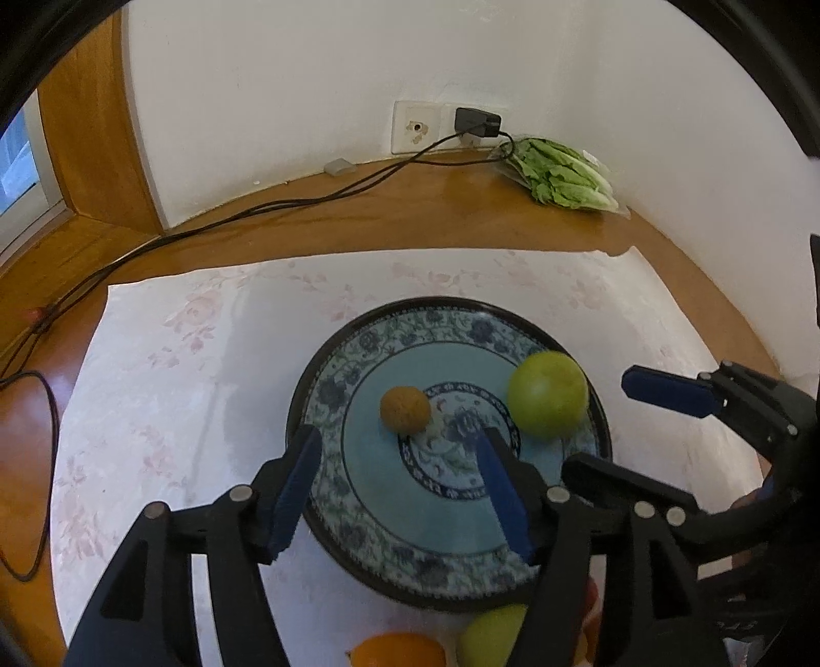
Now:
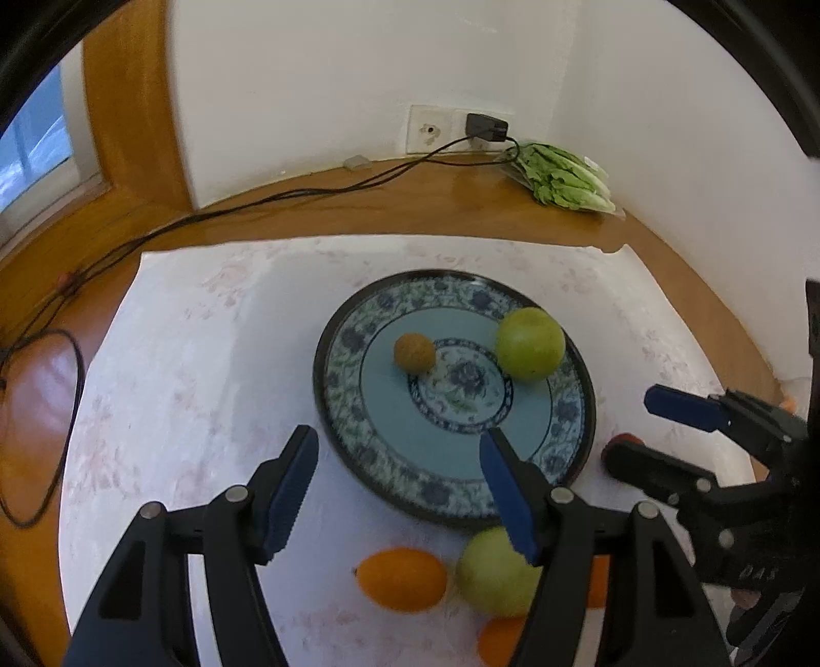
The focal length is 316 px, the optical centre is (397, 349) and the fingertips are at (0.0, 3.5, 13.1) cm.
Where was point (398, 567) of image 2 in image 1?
[394, 652]
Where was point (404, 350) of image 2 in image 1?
[393, 410]
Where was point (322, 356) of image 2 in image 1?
[297, 415]
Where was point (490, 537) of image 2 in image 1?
[494, 618]
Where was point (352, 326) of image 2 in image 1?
[331, 376]
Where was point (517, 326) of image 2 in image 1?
[534, 376]
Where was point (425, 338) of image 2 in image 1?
[418, 391]
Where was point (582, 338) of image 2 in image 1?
[593, 364]
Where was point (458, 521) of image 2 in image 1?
[458, 604]
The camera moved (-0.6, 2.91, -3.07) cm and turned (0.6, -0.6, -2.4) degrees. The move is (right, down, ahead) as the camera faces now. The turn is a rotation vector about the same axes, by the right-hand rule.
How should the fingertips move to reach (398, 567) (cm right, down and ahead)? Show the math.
In image 1: (394, 652)
Lens distortion: too large to triangulate
Estimated depth ≈ 10.5 cm
Right of the camera ≈ 0.1 cm
Down from the camera ≈ 8.8 cm
Offset = (right, down, depth) - fingertips = (0.1, 8.8, 10.5) - (0.0, 3.5, 13.1) = (0.1, 5.3, -2.6) cm
Would closing now pinch that exact spot? no
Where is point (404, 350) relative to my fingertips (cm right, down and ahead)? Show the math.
In image 1: (393, 410)
Lens distortion: small
Corrected for the turn = (393, 410) rotated by (-0.6, 0.6, 2.4) degrees = (394, 413)
Shift in y = 413 - 350 = 63 px
Pixels from centre = 413 - 349 = 64 px
Depth = (focal length · move down - pixels from centre · move ahead) / shift = (316 · 2.91 - 64 · (-3.07)) / 63 = (919.56 - (-196.48)) / 63 = 1116.04 / 63 = 17.7 cm
Right of the camera = (x - centre x) · depth / focal length = (404 - 397) · 17.7 / 316 = 0.4 cm
Down from the camera = (y - centre y) · depth / focal length = (350 - 349) · 17.7 / 316 = 0.1 cm
Offset = (right, down, depth) - fingertips = (0.4, 0.1, 17.7) - (0.0, 3.5, 13.1) = (0.4, -3.4, 4.6) cm
Would closing now pinch that exact spot? no
